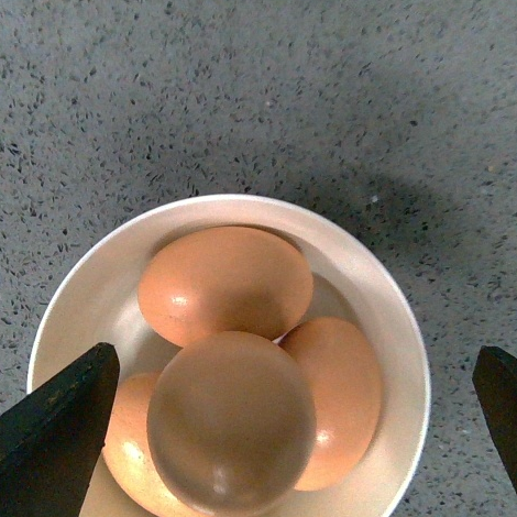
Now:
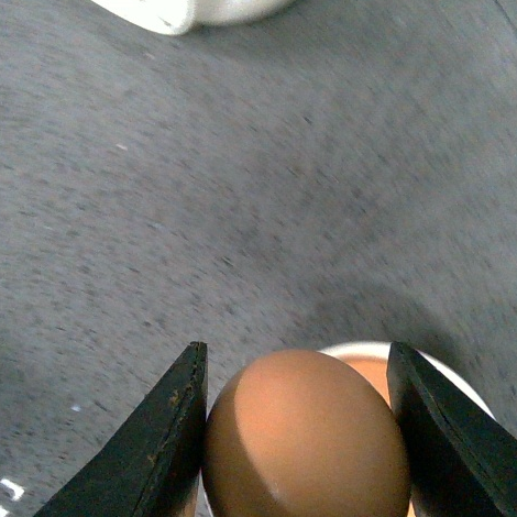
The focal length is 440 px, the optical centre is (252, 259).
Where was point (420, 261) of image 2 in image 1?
[261, 88]
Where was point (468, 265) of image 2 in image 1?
[324, 79]
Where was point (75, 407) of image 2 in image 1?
out of view
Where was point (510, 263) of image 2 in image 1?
[379, 63]
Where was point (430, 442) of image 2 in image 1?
on the gripper
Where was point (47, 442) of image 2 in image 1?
out of view
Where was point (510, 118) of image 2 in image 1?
out of view
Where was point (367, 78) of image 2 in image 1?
out of view
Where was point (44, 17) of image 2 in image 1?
out of view
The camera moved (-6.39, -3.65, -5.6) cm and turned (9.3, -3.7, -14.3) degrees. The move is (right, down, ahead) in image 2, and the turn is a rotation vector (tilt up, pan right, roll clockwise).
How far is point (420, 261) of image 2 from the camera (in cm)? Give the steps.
In image 1: (261, 88)
Lens distortion: small
Without the rotation = (261, 88) rotated by (-9.3, 3.7, 14.3) degrees = (320, 175)
Disparity in x = 320 − 420 = -100 px
Pixels from centre = 320 − 252 = 68 px
Depth = (focal length × move right − pixels from centre × move ahead) / disparity = (440 × (-6.39) − 68 × (-5.6)) / (-100) = (-2811.6 − (-380.8)) / (-100) = -2430.8 / (-100) = 24.3 cm
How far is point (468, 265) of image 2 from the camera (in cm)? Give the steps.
In image 1: (324, 79)
Lens distortion: small
Without the rotation = (324, 79) rotated by (-9.3, 3.7, 14.3) degrees = (382, 181)
Disparity in x = 382 − 468 = -86 px
Pixels from centre = 382 − 252 = 130 px
Depth = (focal length × move right − pixels from centre × move ahead) / disparity = (440 × (-6.39) − 130 × (-5.6)) / (-86) = (-2811.6 − (-728)) / (-86) = -2083.6 / (-86) = 24.2 cm
